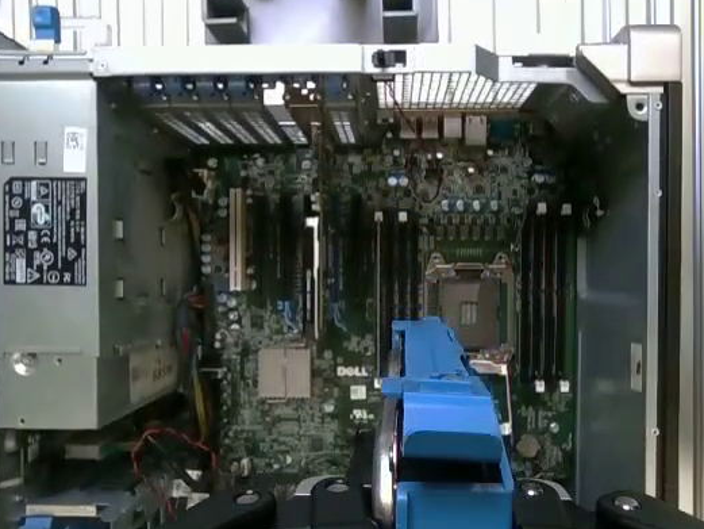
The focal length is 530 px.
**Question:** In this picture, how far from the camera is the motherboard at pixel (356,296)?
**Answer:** approximately 45.3 centimeters

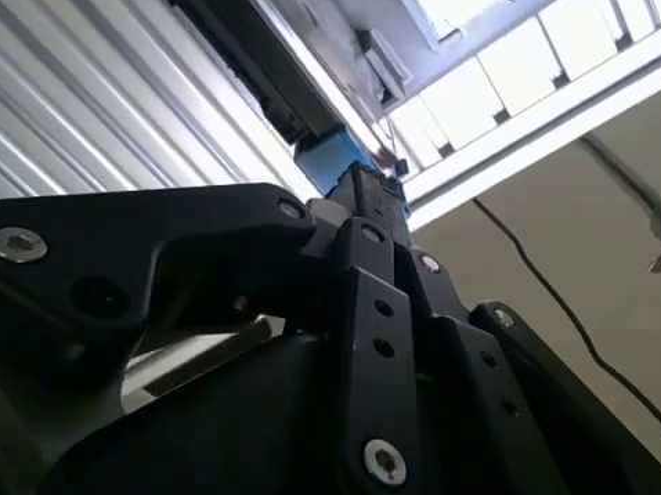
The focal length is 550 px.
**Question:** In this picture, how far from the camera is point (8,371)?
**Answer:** approximately 6.6 centimeters

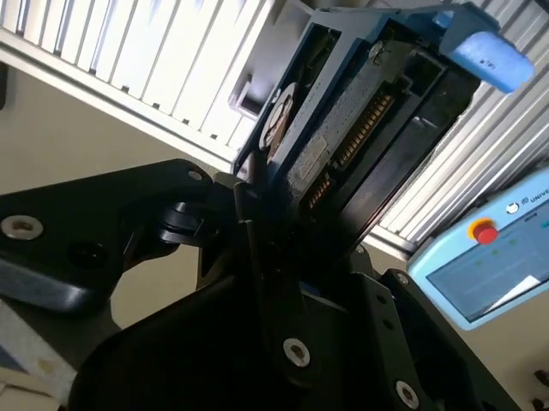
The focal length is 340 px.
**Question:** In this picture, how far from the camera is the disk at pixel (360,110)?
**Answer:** approximately 9.8 centimeters

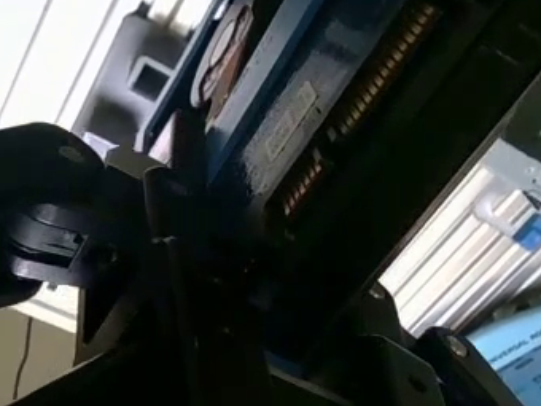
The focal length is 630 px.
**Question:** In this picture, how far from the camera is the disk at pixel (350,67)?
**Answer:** approximately 9.9 centimeters

